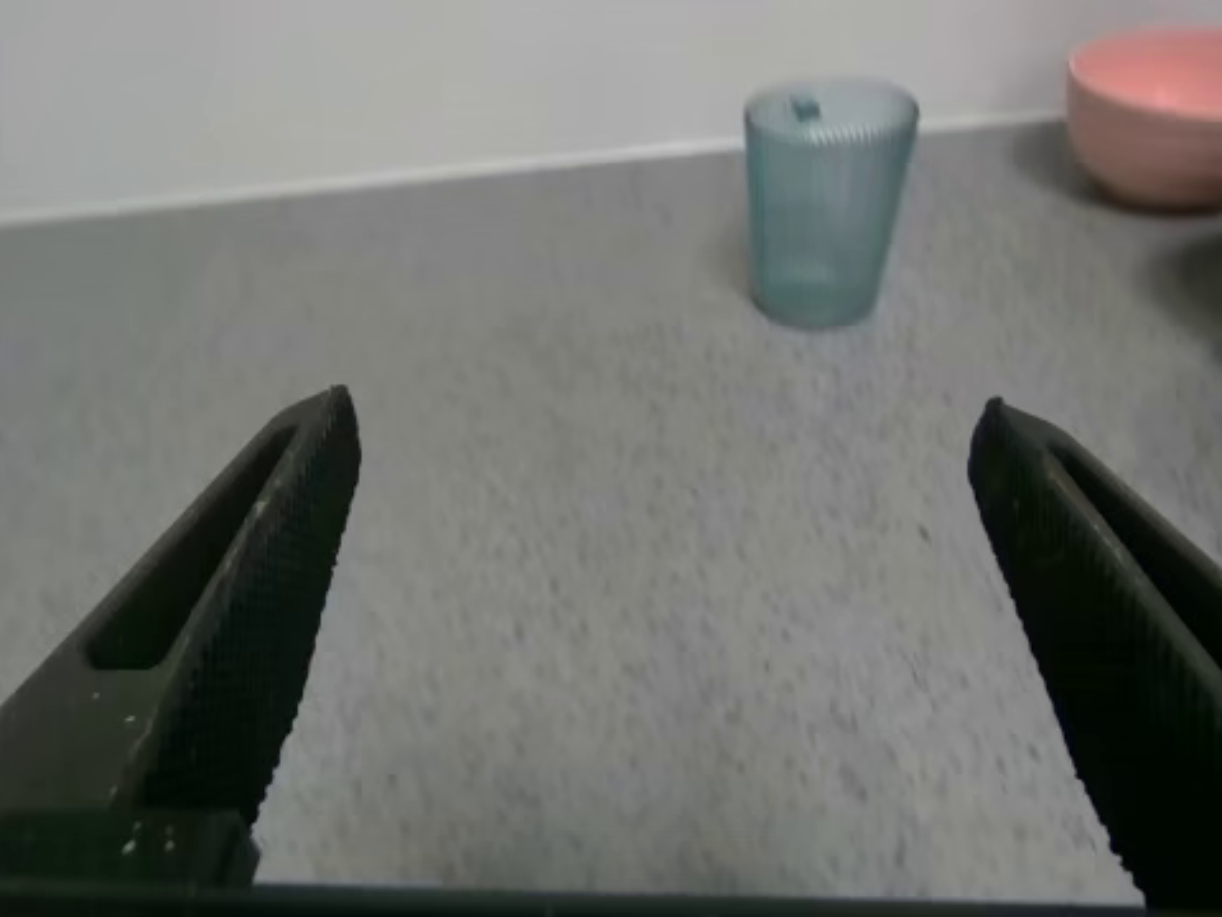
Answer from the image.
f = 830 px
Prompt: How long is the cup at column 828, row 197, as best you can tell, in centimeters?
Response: Roughly 13.5 centimeters

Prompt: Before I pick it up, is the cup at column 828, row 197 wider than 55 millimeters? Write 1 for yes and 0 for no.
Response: 1

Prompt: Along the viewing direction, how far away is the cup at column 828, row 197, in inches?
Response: Roughly 15.5 inches

